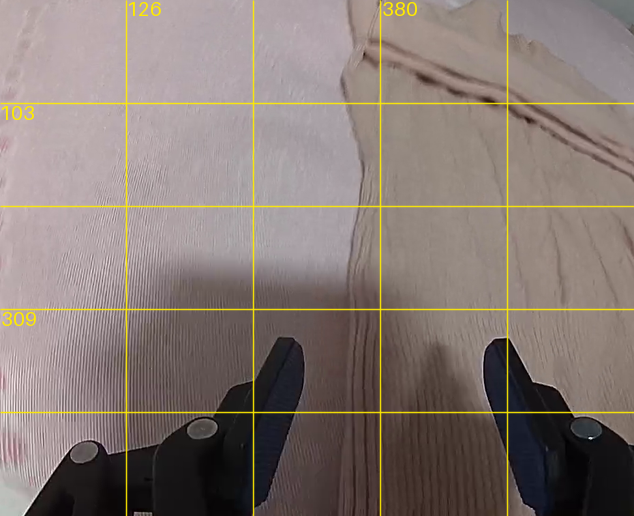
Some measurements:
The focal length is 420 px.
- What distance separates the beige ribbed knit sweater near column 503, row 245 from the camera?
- 19.8 cm
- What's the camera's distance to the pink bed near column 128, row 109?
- 20.1 cm
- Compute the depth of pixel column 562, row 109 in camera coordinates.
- 29.4 cm
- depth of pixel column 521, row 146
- 25.7 cm
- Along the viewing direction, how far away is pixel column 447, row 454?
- 13.2 cm
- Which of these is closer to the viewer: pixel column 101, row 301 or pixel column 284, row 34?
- Pixel column 101, row 301
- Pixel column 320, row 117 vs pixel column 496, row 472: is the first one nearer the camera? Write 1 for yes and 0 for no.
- 0
